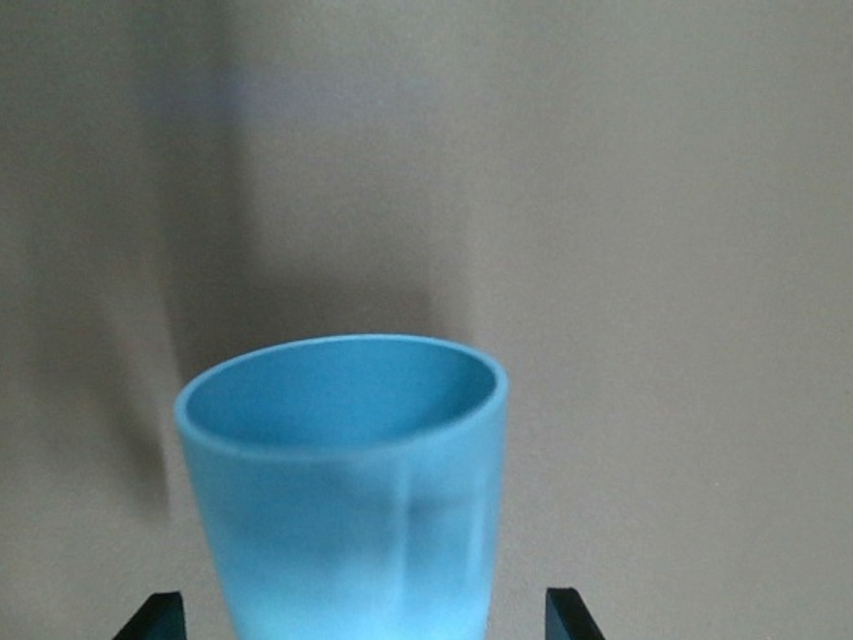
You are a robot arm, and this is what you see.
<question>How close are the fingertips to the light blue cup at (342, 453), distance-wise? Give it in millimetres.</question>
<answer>roughly 69 millimetres</answer>
